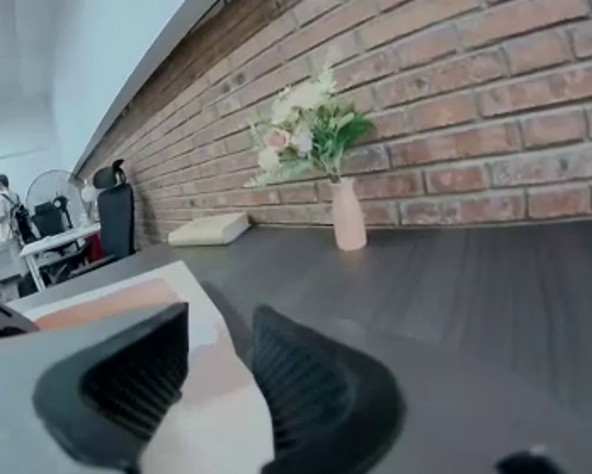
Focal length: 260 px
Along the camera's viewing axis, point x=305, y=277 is 45.9 cm out.
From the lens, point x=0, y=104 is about 199.5 cm away.
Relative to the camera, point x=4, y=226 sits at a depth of 214.4 cm.
